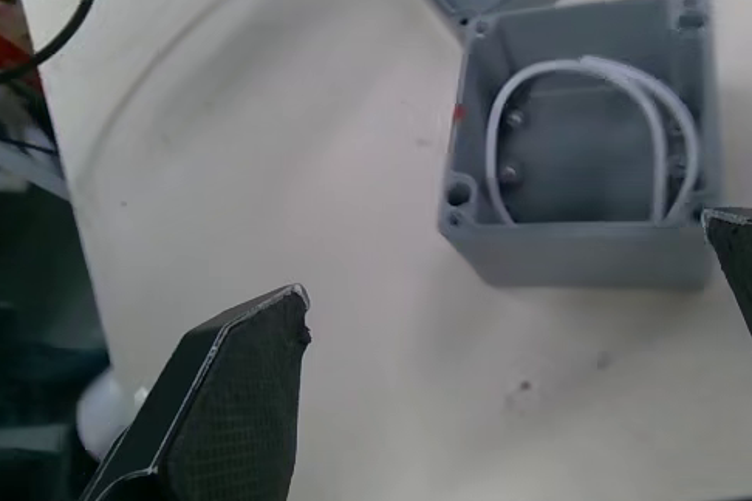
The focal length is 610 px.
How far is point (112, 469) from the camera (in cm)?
6.2
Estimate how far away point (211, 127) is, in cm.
27.8
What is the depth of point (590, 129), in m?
0.193
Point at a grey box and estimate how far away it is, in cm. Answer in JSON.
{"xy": [574, 143], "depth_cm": 19.3}
